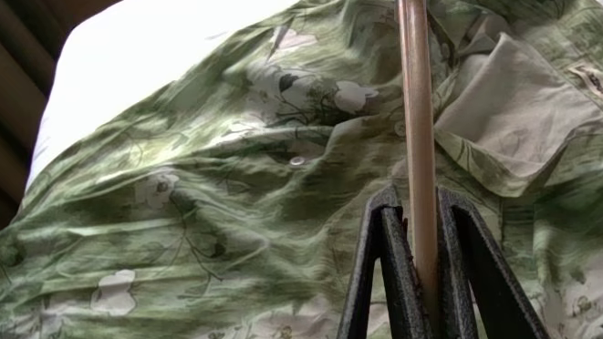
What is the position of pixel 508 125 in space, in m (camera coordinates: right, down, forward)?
(0.153, -0.033, 0.427)

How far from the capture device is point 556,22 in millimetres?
481

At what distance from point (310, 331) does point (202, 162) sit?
192 millimetres

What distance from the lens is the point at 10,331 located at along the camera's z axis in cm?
46.7

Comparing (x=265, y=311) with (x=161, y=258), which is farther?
(x=161, y=258)

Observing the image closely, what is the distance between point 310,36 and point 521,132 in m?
0.23

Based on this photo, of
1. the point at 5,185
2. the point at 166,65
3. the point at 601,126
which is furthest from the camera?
the point at 5,185

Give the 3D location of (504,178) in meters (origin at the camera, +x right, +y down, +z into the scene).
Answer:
(0.134, 0.006, 0.378)

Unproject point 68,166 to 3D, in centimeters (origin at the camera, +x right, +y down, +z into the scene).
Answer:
(-21.8, -0.1, 59.5)

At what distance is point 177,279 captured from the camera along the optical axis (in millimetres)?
438

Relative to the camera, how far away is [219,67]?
0.60 meters

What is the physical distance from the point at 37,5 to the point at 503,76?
1343 mm

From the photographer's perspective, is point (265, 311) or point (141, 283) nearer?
point (265, 311)

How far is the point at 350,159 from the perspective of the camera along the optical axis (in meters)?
0.44

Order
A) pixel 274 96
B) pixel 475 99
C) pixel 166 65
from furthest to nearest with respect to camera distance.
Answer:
pixel 166 65
pixel 274 96
pixel 475 99

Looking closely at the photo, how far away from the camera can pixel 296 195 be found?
444mm

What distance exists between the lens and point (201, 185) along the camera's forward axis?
1.583 feet

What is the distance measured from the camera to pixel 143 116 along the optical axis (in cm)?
60.5

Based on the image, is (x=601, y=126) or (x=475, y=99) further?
(x=475, y=99)

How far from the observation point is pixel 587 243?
1.046 ft

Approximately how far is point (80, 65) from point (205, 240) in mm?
430

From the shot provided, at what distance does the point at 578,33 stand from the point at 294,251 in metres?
0.29

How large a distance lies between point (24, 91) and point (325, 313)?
53.79 inches
